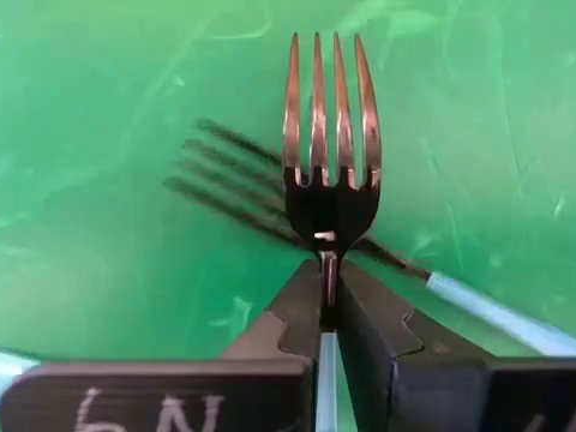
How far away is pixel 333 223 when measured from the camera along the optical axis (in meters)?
0.10

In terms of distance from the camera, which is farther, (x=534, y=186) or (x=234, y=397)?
(x=534, y=186)

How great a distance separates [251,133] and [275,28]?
3.0cm

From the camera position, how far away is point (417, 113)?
11.1 centimetres

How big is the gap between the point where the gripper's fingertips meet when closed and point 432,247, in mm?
31

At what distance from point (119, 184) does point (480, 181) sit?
0.11 metres

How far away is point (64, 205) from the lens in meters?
0.12

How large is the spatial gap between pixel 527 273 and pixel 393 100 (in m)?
0.07

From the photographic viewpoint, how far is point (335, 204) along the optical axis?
0.09 metres

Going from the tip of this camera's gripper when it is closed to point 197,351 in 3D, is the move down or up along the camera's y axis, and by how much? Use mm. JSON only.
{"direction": "down", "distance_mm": 22}

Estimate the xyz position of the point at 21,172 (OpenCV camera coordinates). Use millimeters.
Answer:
(-79, -13, 117)

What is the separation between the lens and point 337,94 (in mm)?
99

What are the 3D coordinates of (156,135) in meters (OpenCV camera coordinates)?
(-0.038, -0.023, 0.113)

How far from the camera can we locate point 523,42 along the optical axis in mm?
108

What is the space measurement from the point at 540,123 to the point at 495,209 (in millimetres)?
28

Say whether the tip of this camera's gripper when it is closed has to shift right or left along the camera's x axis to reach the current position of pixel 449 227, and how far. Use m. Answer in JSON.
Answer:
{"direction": "right", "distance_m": 0.034}

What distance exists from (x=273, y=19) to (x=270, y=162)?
0.130 feet

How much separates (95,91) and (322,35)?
67 mm

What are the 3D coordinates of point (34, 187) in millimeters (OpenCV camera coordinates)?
(-75, -8, 117)

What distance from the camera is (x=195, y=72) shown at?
0.365ft

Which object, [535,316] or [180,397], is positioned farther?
[535,316]

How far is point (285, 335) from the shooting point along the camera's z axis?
0.07m

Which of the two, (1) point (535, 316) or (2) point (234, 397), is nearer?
(2) point (234, 397)

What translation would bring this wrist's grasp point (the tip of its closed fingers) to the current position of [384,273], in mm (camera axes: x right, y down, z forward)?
(15, -2, 5)

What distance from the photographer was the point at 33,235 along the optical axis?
118 mm
